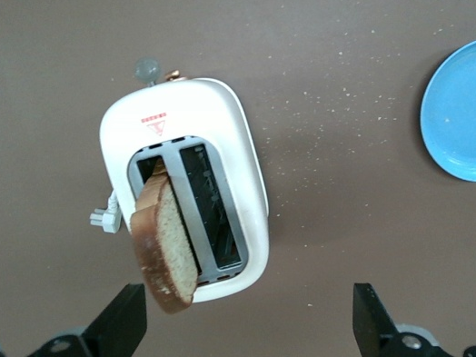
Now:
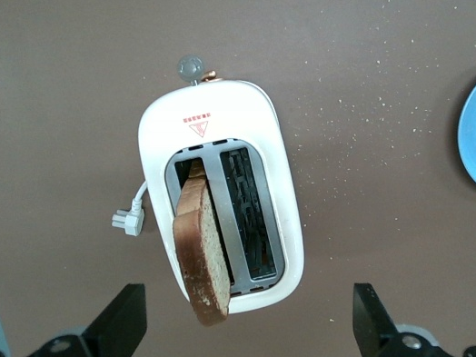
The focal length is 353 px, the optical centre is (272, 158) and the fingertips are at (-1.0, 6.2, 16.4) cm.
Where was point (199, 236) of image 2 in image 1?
[154, 230]
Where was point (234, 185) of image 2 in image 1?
[203, 180]
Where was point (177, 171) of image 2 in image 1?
[140, 169]
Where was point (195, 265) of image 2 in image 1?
[152, 257]
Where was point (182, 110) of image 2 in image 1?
[139, 111]
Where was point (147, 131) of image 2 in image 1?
[108, 132]
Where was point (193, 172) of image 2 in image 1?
[158, 169]
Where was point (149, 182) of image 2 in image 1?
[113, 181]
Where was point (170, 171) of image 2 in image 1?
[132, 169]
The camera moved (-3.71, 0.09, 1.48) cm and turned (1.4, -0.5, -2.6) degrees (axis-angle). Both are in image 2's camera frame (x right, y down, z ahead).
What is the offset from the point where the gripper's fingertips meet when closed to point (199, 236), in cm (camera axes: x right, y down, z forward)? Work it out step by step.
In image 1: (154, 230)
Lens distortion: small
With the camera's turn undone = (154, 230) rotated by (-1.4, 0.5, 2.6) degrees = (153, 233)
Shift in x = 153 − 199 = -46 px
Pixels from centre = 153 − 272 = -119 px
Depth = (focal length × move right − pixels from centre × move ahead) ÷ shift = (353 × (-3.71) − (-119) × 1.48) ÷ (-46) = (-1309.63 − (-176.12)) ÷ (-46) = -1133.51 ÷ (-46) = 24.6 cm
Right of the camera = (x − centre x) × depth ÷ focal length = (199 − 272) × 24.6 ÷ 353 = -5.1 cm
Down from the camera = (y − centre y) × depth ÷ focal length = (236 − 158) × 24.6 ÷ 353 = 5.4 cm
From the fingertips = (right, down, depth) − fingertips = (-5.1, 5.4, 24.6) − (-1.0, 6.2, 16.4) = (-4.1, -0.8, 8.2) cm
If I closed now, would that point be between the fingertips? no
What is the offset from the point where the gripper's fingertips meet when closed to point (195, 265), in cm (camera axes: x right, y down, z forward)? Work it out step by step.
In image 1: (152, 257)
Lens distortion: small
With the camera's turn undone = (152, 257) rotated by (-1.4, 0.5, 2.6) degrees = (150, 261)
Shift in x = 150 − 195 = -45 px
Pixels from centre = 150 − 272 = -122 px
Depth = (focal length × move right − pixels from centre × move ahead) ÷ shift = (353 × (-3.71) − (-122) × 1.48) ÷ (-45) = (-1309.63 − (-180.56)) ÷ (-45) = -1129.07 ÷ (-45) = 25.1 cm
Right of the camera = (x − centre x) × depth ÷ focal length = (195 − 272) × 25.1 ÷ 353 = -5.5 cm
Down from the camera = (y − centre y) × depth ÷ focal length = (265 − 158) × 25.1 ÷ 353 = 7.6 cm
From the fingertips = (right, down, depth) − fingertips = (-5.5, 7.6, 25.1) − (-1.0, 6.2, 16.4) = (-4.5, 1.4, 8.7) cm
If I closed now, would that point be between the fingertips? no
